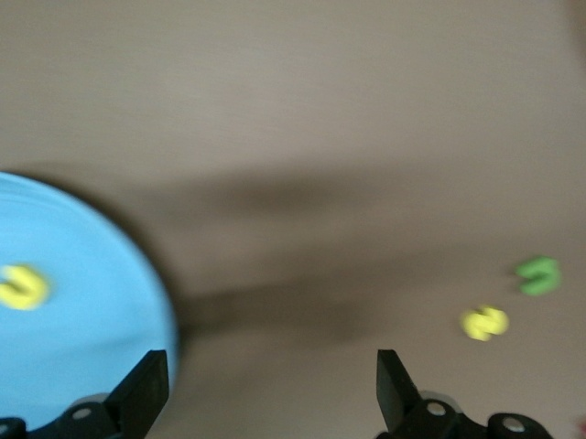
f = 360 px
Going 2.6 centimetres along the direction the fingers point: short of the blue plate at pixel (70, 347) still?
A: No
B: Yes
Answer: B
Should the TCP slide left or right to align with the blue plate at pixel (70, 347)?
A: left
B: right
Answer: A
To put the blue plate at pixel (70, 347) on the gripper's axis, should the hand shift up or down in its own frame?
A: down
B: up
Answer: A
